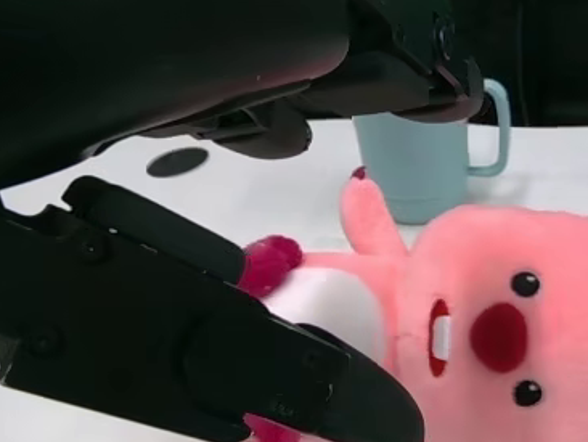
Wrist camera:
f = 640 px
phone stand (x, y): Not found.
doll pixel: (529, 357)
